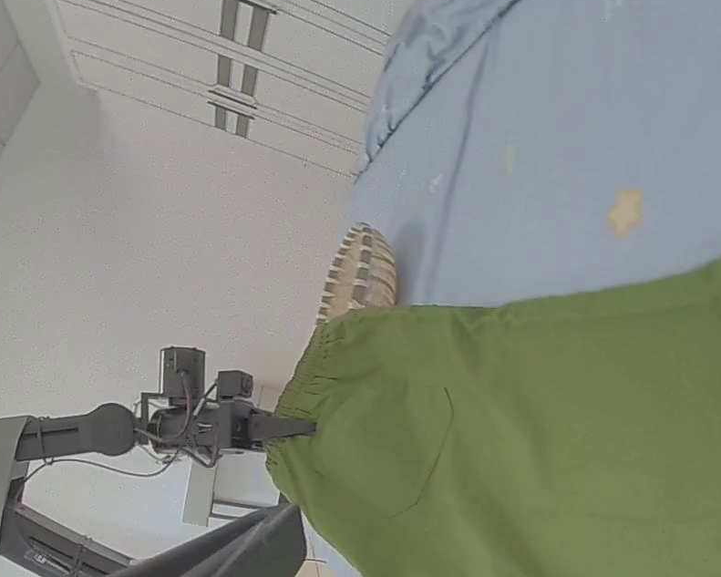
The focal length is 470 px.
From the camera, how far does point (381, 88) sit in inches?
48.03

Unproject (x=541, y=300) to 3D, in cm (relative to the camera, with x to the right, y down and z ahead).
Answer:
(13.3, 0.9, 33.1)

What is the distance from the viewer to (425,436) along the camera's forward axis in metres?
0.410

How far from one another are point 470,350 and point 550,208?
0.141m

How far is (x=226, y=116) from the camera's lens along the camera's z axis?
7.980 feet

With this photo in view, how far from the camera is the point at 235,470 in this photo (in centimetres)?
344.7

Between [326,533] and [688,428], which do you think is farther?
[326,533]

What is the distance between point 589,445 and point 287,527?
0.222 metres

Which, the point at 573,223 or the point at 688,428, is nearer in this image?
the point at 688,428

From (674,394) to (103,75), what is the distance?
284.7cm

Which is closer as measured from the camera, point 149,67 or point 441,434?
point 441,434

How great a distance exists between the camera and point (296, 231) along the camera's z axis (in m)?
3.553

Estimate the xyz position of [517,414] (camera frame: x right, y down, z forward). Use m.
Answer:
(0.108, 0.091, 0.317)

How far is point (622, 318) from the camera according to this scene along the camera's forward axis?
9.85 inches

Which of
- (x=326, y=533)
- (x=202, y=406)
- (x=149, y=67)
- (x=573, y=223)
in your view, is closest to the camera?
(x=573, y=223)

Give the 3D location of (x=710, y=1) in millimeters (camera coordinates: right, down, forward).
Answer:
(234, -211, 239)

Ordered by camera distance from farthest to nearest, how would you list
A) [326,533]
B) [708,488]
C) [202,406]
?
[202,406], [326,533], [708,488]

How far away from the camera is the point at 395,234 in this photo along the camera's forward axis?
83.8 cm

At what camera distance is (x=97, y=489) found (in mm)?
3282

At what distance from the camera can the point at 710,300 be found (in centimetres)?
19.1

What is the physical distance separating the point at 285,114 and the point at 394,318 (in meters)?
2.018

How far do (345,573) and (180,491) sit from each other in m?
3.253

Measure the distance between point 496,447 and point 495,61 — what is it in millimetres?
551
